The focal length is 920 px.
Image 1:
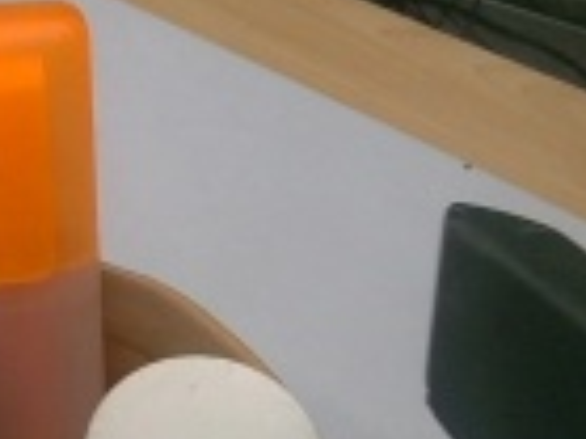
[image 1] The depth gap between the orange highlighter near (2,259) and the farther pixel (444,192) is 0.176 m.
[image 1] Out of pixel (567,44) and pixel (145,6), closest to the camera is pixel (145,6).
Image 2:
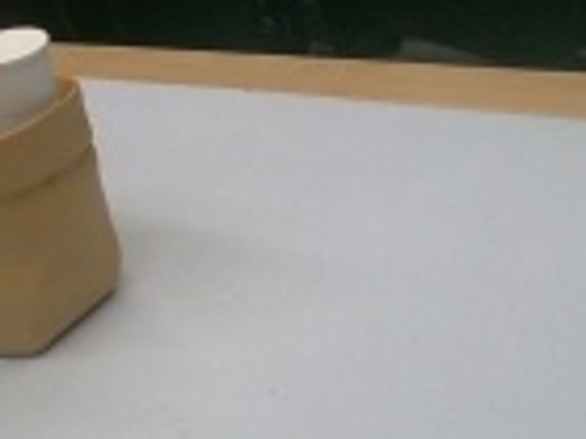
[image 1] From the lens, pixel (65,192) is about 0.120 m away.
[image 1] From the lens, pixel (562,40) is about 1.724 m away.
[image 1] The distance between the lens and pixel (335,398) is 0.231 m.
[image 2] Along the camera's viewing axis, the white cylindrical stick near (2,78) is 0.260 m out.
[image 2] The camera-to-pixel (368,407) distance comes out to 0.260 m.
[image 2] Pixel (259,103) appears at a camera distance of 0.464 m.
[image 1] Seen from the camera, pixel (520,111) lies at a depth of 0.367 m.
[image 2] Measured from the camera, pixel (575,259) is 0.316 m away.
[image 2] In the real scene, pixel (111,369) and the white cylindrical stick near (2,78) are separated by 0.096 m, point to point.
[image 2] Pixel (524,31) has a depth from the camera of 1.882 m.
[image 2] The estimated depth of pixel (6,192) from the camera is 0.264 m.
